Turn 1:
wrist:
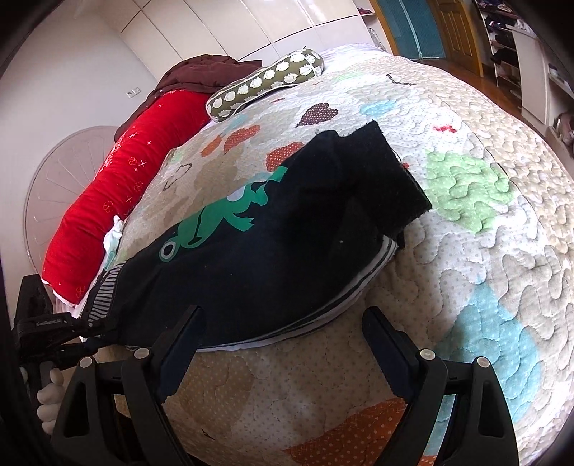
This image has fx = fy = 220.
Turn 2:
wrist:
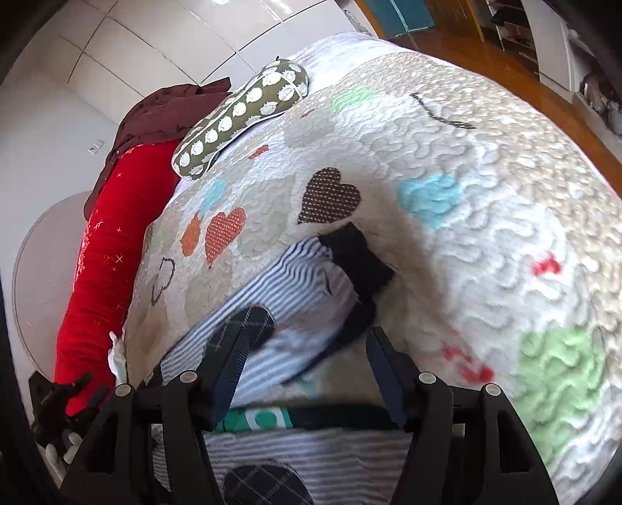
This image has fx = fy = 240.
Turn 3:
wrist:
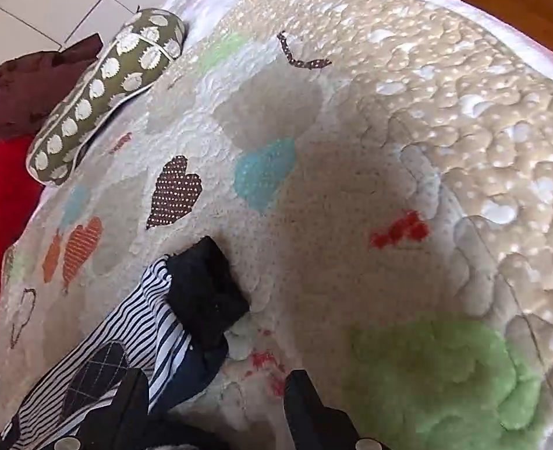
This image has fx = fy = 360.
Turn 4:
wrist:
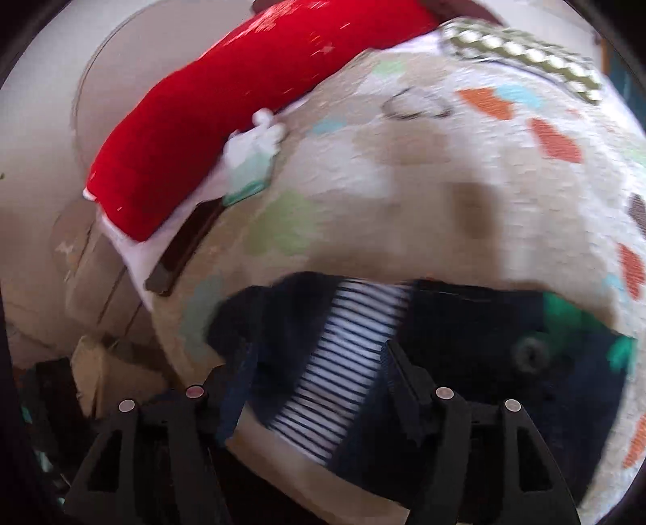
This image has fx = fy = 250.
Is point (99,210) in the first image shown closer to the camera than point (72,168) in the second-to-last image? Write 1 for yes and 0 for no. 1
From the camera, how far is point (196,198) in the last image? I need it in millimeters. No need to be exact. 364
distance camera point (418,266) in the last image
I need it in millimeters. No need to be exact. 183
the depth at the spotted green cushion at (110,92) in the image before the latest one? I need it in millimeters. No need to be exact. 522
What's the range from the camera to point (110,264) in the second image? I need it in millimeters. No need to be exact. 465
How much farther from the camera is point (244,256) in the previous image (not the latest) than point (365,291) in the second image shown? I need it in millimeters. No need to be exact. 32
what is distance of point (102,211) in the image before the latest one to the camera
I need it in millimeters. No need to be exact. 388
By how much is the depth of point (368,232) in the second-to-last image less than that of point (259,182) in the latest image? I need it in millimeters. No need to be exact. 129
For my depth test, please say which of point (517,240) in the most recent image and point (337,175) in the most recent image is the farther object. point (337,175) in the most recent image
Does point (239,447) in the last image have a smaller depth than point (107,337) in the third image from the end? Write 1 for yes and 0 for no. 1
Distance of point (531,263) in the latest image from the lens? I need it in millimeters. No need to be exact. 144
